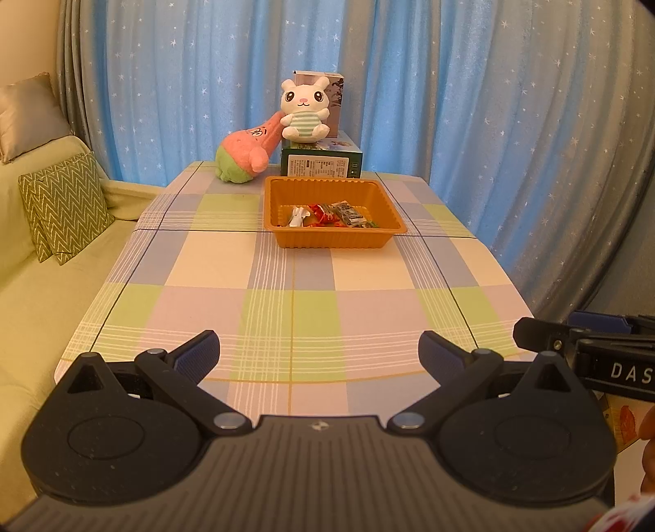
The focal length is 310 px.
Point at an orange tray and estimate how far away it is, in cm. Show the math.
Location: (334, 242)
Edges: (263, 211), (398, 213)
Apparent size = √((398 - 263)² + (213 - 211)²) = 135 px
Real size ≈ 27.4 cm
Distance from the camera = focal length × real size / apparent size = 310 × 27.4 / 135 = 62.9 cm
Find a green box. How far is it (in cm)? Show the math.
Location: (321, 166)
Edges: (281, 152), (362, 154)
Apparent size = √((362 - 281)² + (154 - 152)²) = 81 px
Real size ≈ 20.2 cm
Distance from the camera = focal length × real size / apparent size = 310 × 20.2 / 81 = 77.3 cm
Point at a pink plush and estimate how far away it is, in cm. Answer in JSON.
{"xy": [246, 154], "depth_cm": 75.5}
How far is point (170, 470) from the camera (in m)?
0.041
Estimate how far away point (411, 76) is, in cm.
86.2
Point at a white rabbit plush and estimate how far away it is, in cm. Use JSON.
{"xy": [305, 111], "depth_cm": 69.6}
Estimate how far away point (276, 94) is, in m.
0.978
